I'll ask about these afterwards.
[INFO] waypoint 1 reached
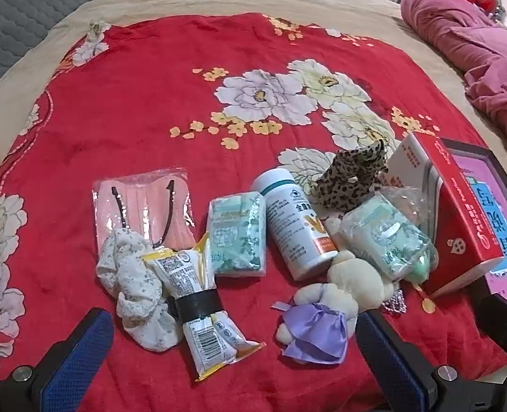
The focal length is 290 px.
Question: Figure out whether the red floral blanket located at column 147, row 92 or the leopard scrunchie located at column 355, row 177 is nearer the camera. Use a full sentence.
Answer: Looking at the leopard scrunchie located at column 355, row 177 and the red floral blanket located at column 147, row 92, the camera sits closer to the leopard scrunchie.

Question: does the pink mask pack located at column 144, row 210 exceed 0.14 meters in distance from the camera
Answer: yes

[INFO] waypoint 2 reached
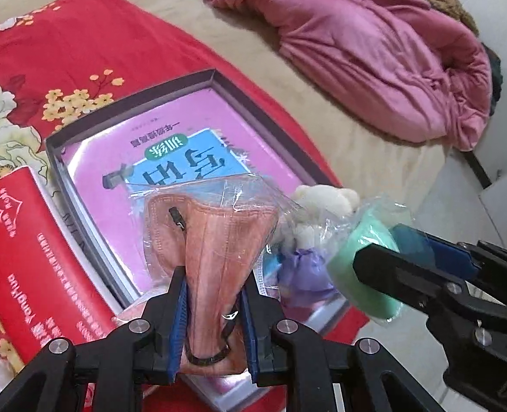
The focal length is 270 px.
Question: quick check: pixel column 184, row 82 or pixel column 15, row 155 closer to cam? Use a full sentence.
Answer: From the camera's viewpoint, the closer of pixel column 184, row 82 and pixel column 15, row 155 is pixel column 15, row 155.

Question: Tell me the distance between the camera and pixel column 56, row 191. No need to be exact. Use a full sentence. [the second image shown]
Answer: Judging by eye, pixel column 56, row 191 is 0.21 meters from the camera.

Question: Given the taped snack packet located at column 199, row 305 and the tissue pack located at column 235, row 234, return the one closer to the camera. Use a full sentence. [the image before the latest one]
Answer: In the depth comparison of the taped snack packet located at column 199, row 305 and the tissue pack located at column 235, row 234, the closer one is the taped snack packet.

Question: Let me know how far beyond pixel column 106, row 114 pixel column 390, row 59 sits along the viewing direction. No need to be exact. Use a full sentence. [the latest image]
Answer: Pixel column 390, row 59 is more remote from the camera than pixel column 106, row 114 by 0.14 meters.

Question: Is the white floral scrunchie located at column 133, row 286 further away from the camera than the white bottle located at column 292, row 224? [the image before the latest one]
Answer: no

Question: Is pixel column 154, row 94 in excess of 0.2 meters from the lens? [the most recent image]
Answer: yes

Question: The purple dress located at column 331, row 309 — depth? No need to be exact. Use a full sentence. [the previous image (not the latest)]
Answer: In camera coordinates, the purple dress located at column 331, row 309 has a depth of 0.22 meters.

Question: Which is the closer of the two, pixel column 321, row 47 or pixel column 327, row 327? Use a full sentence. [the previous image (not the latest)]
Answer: Out of pixel column 321, row 47 and pixel column 327, row 327, closest to the camera is pixel column 327, row 327.

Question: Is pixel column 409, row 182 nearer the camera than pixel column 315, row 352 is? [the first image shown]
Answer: no

